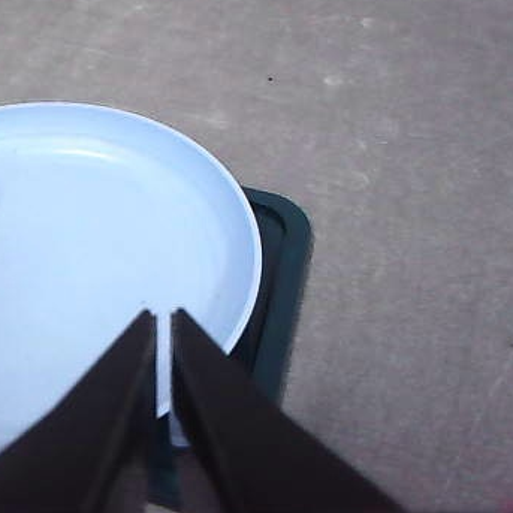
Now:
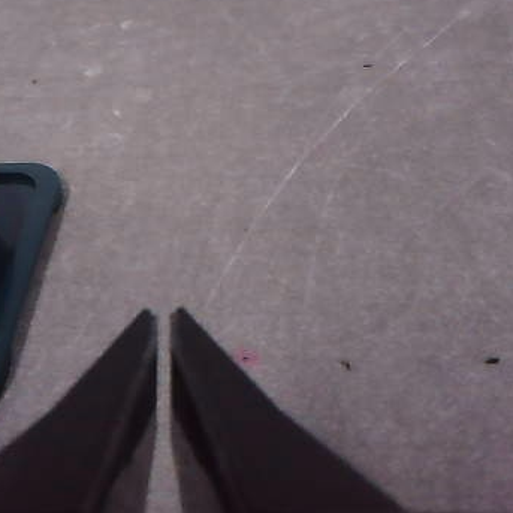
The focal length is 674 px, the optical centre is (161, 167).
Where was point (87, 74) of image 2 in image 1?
[327, 82]
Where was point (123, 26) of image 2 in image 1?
[364, 24]
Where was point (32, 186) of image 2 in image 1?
[281, 227]
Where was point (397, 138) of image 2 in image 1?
out of view
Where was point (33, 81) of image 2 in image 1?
[269, 78]
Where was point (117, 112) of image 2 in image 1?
[362, 144]
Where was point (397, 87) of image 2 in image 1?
out of view
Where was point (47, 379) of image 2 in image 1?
hidden
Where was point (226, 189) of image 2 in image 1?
[488, 283]
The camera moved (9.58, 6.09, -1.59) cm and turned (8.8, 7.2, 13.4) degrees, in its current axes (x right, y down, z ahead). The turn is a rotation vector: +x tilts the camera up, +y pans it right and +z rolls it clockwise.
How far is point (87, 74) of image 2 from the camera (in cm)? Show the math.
In image 1: (327, 82)
Lens distortion: small
Without the rotation = (327, 82) rotated by (-8.8, -7.2, -13.4) degrees = (227, 161)
Parallax in x = 227 - 87 = 140 px
Pixels from centre = 227 - 161 = 66 px
Depth = (focal length * move right - pixels from centre * move ahead) / parallax = (674 * 9.58 - 66 * (-1.59)) / 140 = (6456.92 - (-104.94)) / 140 = 6561.86 / 140 = 46.9 cm
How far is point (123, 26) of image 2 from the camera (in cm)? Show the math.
In image 1: (364, 24)
Lens distortion: small
Without the rotation = (364, 24) rotated by (-8.8, -7.2, -13.4) degrees = (247, 100)
Parallax in x = 247 - 123 = 124 px
Pixels from centre = 247 - 161 = 86 px
Depth = (focal length * move right - pixels from centre * move ahead) / parallax = (674 * 9.58 - 86 * (-1.59)) / 124 = (6456.92 - (-136.74)) / 124 = 6593.66 / 124 = 53.2 cm
